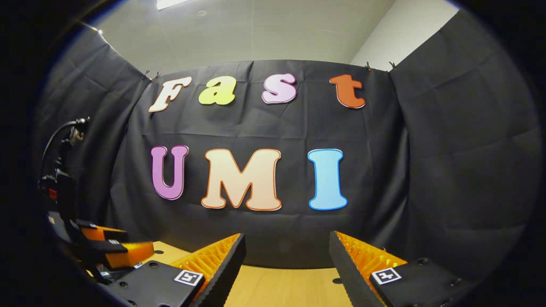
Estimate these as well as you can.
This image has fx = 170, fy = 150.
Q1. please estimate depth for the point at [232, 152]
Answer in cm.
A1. Close to 79.7cm.

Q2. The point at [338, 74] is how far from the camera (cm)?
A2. Estimated at 93.2cm.

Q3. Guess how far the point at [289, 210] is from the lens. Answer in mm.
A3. 701mm or so.

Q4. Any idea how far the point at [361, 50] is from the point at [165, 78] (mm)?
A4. Close to 2446mm.

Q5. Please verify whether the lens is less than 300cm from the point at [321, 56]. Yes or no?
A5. Yes.

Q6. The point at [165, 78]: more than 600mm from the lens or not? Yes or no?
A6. Yes.

